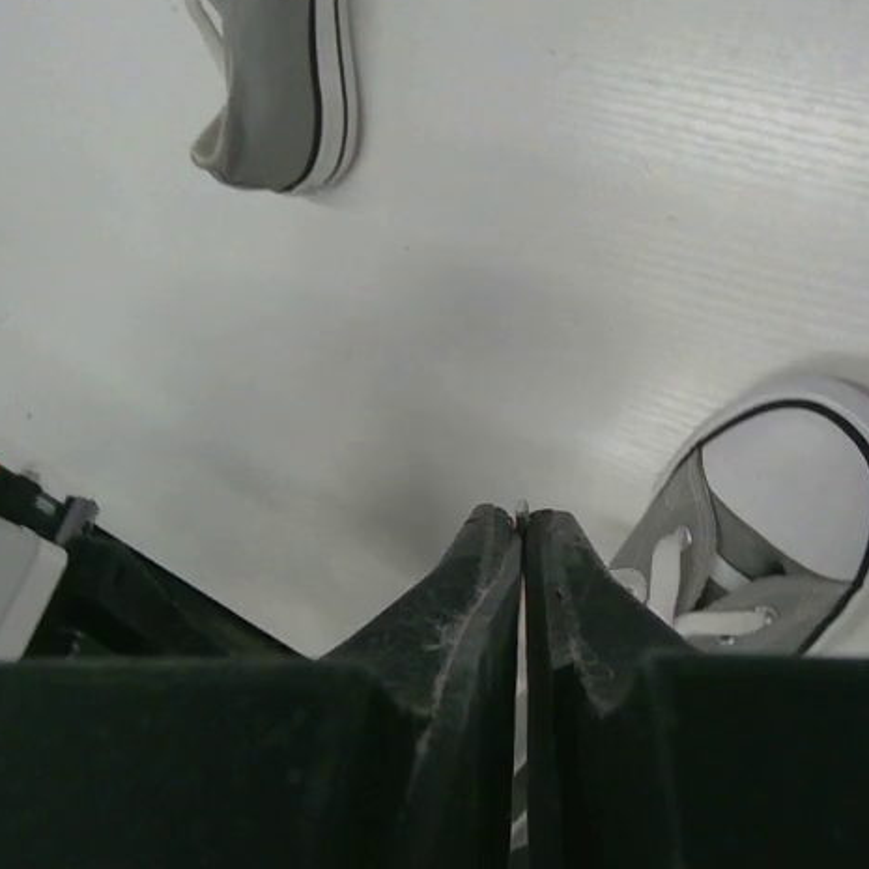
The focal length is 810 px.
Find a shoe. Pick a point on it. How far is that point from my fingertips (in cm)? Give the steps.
Where the fingertips would meet: pixel (523, 516), depth ≈ 14.9 cm
Shoe: pixel (761, 542), depth ≈ 29.1 cm
Forward = object depth - fingertip depth = 29.1 - 14.9 = 14.2 cm
Right of the fingertips ≈ 8.4 cm
Down from the fingertips ≈ 2.7 cm
Distance = √(forward² + right² + down²) = √(14.2² + 8.4² + 2.7²) = 16.7 cm
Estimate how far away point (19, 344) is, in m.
0.588
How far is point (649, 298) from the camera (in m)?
0.340
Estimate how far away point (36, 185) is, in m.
0.541
